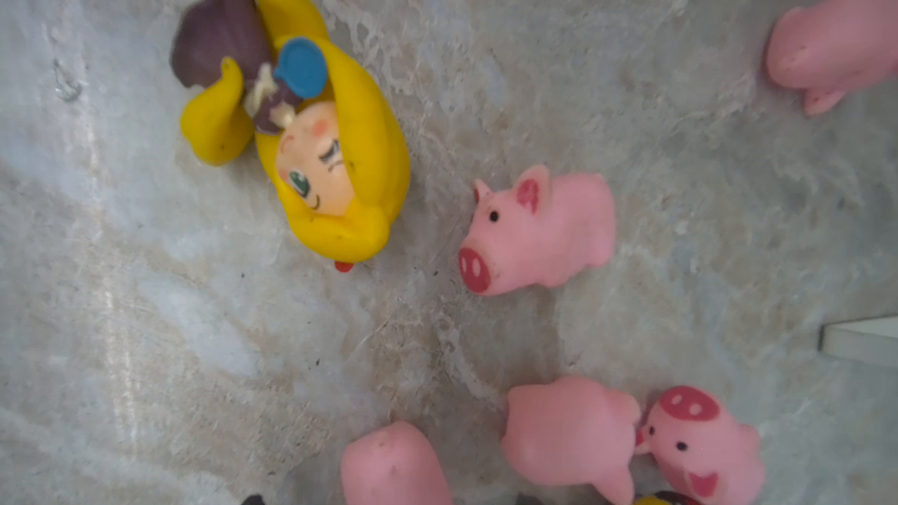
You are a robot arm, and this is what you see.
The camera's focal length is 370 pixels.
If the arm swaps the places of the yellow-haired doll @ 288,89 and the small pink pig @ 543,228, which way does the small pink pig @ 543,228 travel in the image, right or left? left
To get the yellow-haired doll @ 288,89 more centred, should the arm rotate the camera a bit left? yes
